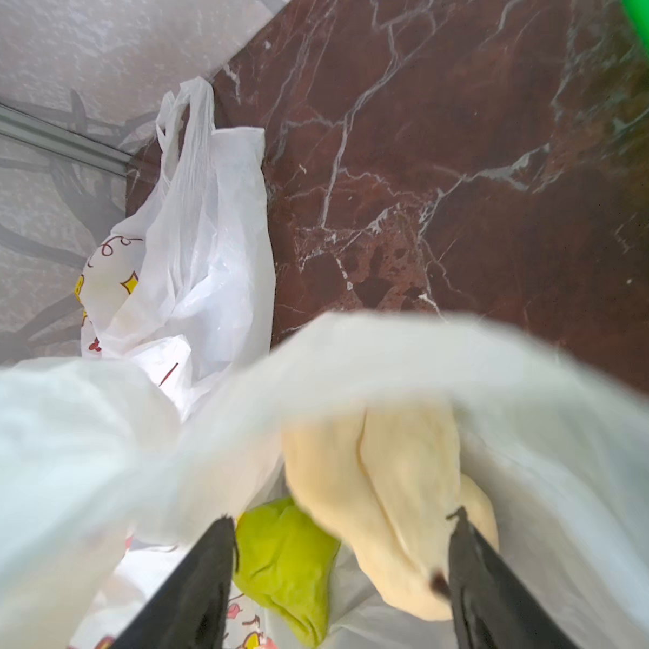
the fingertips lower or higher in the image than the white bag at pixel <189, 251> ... lower
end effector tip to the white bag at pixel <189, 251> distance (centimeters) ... 31.6
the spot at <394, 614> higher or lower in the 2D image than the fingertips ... lower
